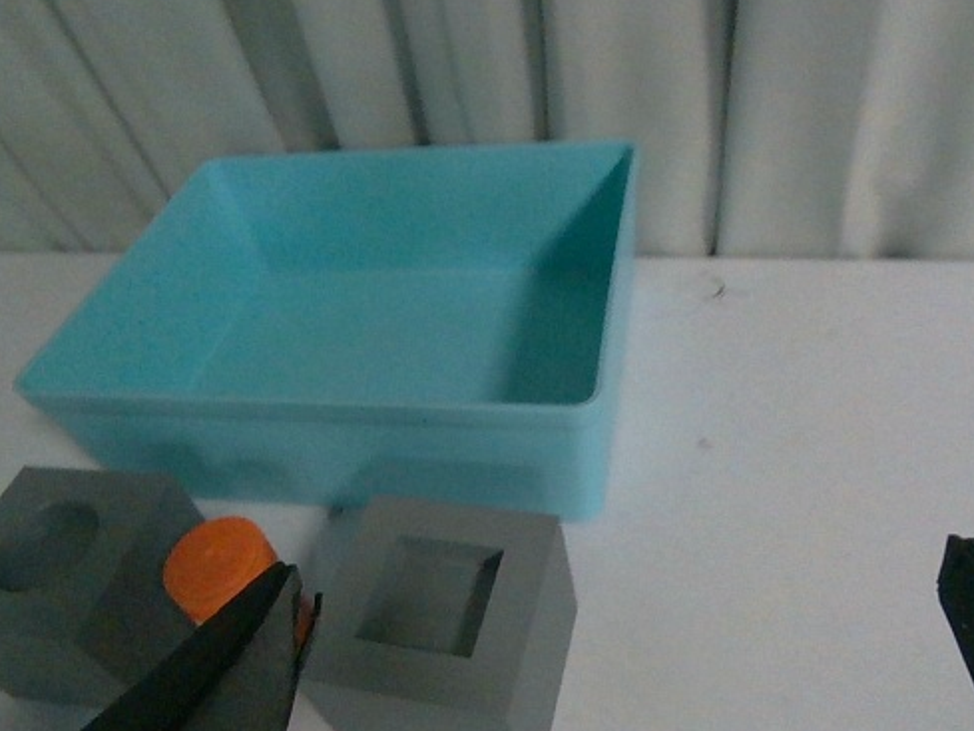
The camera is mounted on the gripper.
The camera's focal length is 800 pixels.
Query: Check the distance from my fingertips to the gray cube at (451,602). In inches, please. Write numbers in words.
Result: Nine inches.
